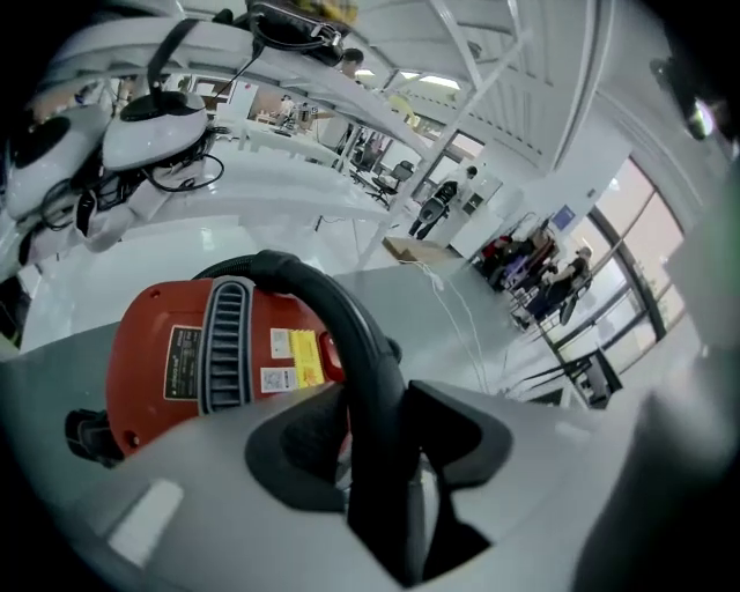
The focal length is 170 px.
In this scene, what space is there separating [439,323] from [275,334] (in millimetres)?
1122

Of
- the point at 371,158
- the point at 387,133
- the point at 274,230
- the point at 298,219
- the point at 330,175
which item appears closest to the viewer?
the point at 387,133

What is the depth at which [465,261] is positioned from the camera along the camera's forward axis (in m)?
2.95

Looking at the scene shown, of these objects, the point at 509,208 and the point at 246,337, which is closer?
the point at 246,337

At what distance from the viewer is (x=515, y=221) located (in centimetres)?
264.3

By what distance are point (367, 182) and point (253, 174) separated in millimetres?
4488

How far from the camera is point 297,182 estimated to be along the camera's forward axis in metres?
0.59

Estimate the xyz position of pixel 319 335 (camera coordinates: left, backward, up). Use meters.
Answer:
(0.059, -0.179, -0.044)

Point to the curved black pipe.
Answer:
(364, 348)

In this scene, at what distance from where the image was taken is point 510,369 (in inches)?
49.02

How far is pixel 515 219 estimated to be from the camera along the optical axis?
263.3 centimetres

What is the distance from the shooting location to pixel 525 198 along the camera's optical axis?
8.031ft

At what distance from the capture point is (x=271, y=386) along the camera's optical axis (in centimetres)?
12.1

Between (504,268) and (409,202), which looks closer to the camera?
(504,268)

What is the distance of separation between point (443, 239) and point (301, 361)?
3.77 metres

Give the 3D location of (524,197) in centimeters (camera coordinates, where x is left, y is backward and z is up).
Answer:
(-285.3, -245.3, 187.6)

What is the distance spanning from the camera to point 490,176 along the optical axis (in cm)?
257.6

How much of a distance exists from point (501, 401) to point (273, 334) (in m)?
0.18
